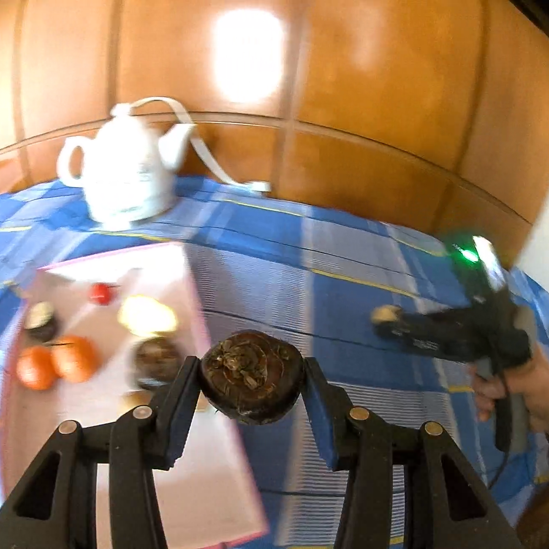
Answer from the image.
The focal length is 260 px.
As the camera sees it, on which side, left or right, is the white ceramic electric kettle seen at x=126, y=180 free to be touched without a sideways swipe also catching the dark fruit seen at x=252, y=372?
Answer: left
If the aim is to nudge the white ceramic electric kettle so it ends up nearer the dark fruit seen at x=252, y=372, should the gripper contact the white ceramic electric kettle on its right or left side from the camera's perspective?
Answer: left
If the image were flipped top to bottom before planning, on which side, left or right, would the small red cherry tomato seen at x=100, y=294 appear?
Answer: left
